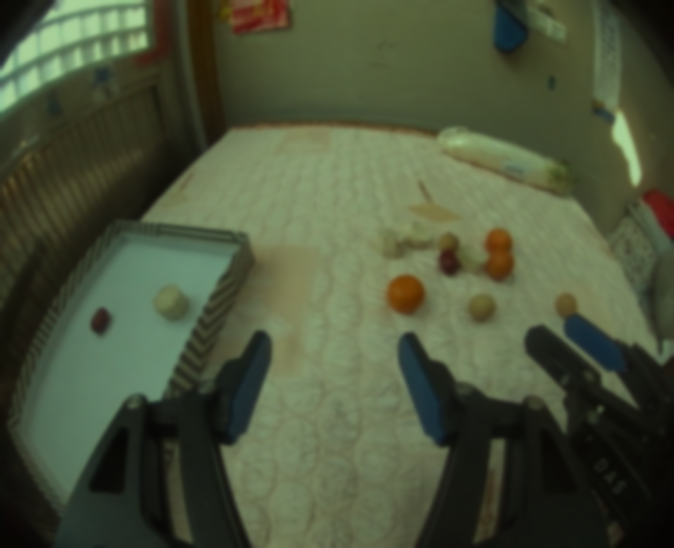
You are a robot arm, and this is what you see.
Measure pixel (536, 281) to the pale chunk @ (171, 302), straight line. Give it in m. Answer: 0.387
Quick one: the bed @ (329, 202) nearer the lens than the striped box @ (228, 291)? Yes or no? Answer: No
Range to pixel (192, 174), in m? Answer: 0.394
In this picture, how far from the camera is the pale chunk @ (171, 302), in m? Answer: 0.192
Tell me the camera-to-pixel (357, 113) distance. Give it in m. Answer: 0.642
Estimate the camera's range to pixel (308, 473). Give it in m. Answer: 0.133
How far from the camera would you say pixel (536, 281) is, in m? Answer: 0.241
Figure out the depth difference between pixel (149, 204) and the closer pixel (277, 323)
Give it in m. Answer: 0.269
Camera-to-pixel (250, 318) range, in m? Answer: 0.211
